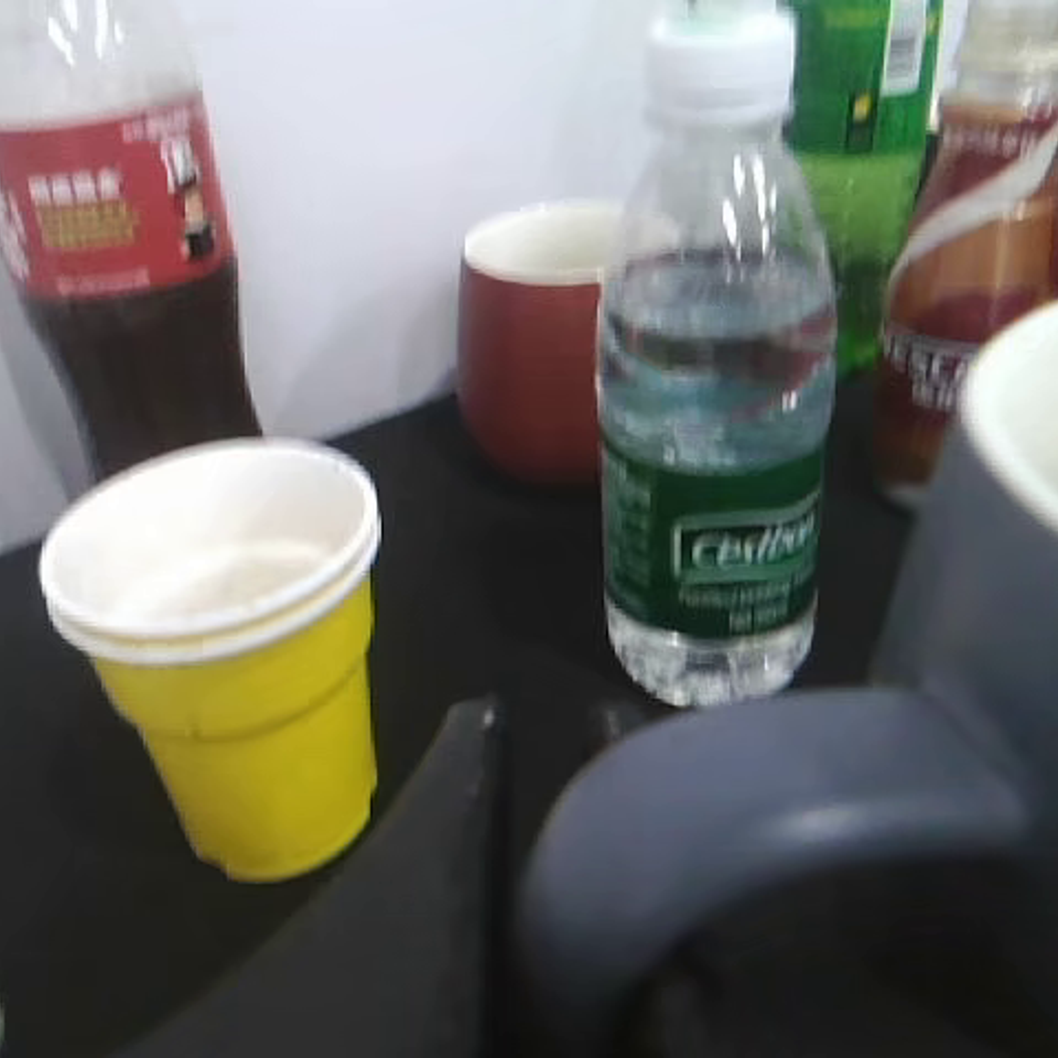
Question: How wide is the cup at (x=208, y=578) where the fingers would close on it? Answer in mm. Number only.
Answer: 56

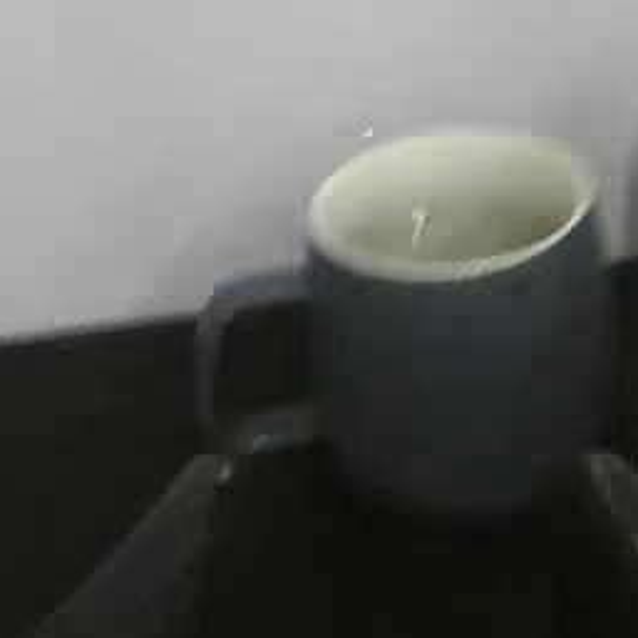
Question: How wide is the black mug at (x=453, y=281) where the fingers would close on it? Answer in mm. Number only.
Answer: 107

